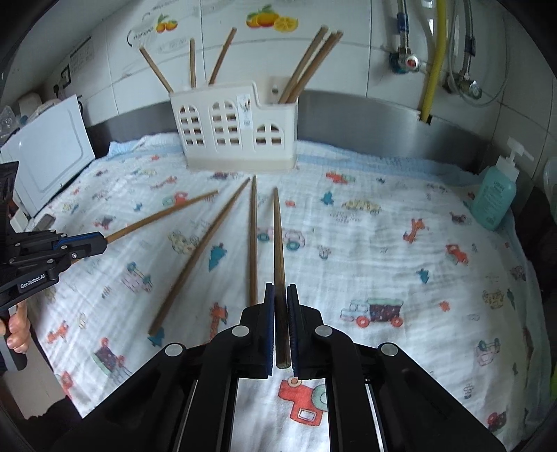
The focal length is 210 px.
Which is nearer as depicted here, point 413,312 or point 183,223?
point 413,312

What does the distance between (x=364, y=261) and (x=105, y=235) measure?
334mm

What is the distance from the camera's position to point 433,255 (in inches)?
7.74

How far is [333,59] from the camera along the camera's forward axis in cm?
28.2

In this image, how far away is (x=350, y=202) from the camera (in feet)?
0.86

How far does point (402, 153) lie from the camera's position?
0.35 m

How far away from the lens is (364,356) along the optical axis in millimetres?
69

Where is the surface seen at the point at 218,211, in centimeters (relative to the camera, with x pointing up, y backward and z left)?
(3.1, -25.4, 7.3)

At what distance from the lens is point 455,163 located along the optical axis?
324 mm

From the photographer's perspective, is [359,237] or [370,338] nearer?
[370,338]

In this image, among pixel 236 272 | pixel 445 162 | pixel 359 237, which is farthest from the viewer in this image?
pixel 445 162

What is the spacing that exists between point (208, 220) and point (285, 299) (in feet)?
0.53

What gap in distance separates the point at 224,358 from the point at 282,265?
0.09 metres

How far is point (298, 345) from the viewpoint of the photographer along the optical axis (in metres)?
0.07

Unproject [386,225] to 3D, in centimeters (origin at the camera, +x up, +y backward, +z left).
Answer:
(1.4, -23.2, -12.9)

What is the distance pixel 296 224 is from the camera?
9.30 inches

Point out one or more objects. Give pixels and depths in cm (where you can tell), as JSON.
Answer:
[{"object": "holder", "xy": [236, 132], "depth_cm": 27.6}, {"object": "steel backsplash", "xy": [383, 118], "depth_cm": 31.9}, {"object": "white board", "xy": [48, 153]}, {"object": "teal soap bottle", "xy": [494, 201]}]

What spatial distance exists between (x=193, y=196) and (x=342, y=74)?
34.1 centimetres
